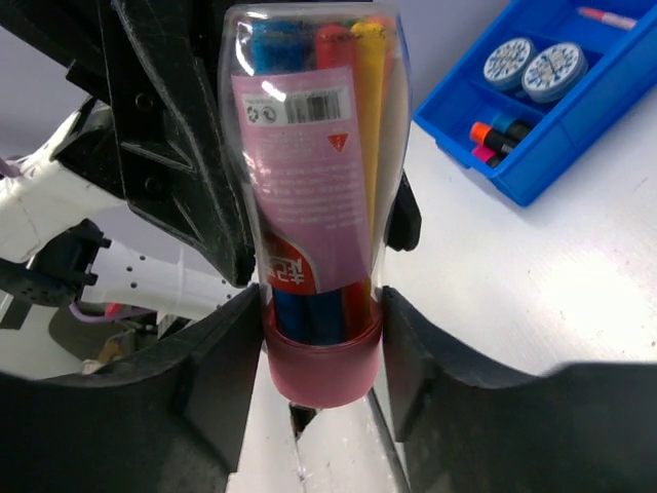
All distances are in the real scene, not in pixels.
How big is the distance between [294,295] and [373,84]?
0.063m

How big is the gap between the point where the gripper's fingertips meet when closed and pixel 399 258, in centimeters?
45.4

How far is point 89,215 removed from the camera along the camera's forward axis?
13.01 inches

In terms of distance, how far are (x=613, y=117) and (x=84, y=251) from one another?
1.963ft

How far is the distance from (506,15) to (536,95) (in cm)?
14.8

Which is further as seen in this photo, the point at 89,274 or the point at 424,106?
the point at 424,106

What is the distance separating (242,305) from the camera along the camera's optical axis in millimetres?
121

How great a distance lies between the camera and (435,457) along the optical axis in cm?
6.8

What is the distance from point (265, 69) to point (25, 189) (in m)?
0.309

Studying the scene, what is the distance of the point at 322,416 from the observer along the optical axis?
0.565m

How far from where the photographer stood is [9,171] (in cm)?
31.0

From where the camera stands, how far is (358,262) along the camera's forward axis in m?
0.121

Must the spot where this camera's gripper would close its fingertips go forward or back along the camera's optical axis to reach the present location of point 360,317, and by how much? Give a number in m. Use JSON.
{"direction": "back", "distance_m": 0.019}

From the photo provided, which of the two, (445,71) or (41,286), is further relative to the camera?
(445,71)

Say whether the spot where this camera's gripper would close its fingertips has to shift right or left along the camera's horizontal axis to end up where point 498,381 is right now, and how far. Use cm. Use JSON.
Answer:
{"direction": "right", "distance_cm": 3.2}

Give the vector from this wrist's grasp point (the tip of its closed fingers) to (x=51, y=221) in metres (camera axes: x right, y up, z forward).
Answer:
(-0.237, 0.038, 0.189)

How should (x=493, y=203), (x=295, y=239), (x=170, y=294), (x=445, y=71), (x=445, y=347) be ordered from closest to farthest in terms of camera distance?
(x=445, y=347) < (x=295, y=239) < (x=170, y=294) < (x=493, y=203) < (x=445, y=71)

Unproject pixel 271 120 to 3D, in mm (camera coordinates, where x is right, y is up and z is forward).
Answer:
(-16, 30, 97)

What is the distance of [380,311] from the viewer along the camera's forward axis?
13.7cm

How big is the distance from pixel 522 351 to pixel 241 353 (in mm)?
377

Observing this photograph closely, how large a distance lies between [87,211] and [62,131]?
0.233 ft

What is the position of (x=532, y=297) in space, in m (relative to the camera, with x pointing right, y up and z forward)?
(0.208, -0.058, 0.429)

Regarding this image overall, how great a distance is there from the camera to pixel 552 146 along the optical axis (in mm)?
430

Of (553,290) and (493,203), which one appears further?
(493,203)

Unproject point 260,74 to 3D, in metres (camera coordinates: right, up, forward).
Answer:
(-0.018, 0.040, 0.095)

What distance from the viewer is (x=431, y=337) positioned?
9.4 centimetres

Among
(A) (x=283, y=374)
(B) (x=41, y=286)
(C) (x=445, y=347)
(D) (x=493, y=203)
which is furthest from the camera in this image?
(D) (x=493, y=203)
